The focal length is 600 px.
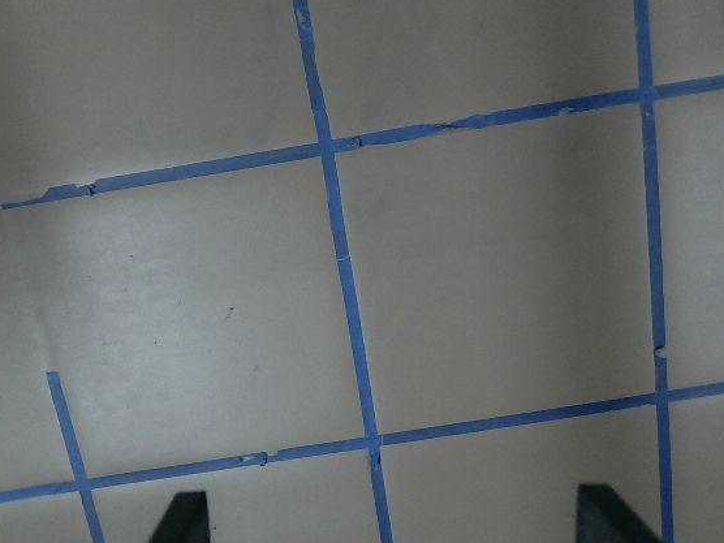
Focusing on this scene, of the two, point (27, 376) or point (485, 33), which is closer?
point (485, 33)

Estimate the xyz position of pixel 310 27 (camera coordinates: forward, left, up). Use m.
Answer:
(0.435, 0.037, 0.174)

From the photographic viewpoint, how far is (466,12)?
43.7 centimetres

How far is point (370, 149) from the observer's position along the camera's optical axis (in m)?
0.455

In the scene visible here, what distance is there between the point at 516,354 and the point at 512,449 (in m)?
0.085

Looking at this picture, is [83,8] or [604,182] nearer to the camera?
[83,8]

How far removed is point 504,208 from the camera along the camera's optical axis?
46.8cm

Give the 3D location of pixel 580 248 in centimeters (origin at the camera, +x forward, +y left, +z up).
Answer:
(47.7, -16.9, 1.8)

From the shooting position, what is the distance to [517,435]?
0.509 metres

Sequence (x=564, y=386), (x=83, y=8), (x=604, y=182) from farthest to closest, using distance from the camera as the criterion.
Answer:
(x=564, y=386)
(x=604, y=182)
(x=83, y=8)

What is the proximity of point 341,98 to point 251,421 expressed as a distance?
0.876 feet

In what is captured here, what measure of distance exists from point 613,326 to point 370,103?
26.2 cm

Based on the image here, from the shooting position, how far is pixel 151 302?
18.60 inches

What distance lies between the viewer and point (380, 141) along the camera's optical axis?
0.454 m

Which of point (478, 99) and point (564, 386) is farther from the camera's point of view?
point (564, 386)

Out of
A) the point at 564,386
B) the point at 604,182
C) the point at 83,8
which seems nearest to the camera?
the point at 83,8

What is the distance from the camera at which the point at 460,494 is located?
51.8cm

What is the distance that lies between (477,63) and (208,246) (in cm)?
24.2

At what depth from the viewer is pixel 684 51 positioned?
0.448 m

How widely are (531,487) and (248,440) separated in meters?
0.246

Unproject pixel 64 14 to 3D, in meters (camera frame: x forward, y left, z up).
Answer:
(0.426, 0.211, 0.182)

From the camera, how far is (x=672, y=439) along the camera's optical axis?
1.691 ft

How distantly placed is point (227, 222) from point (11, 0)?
21.5cm
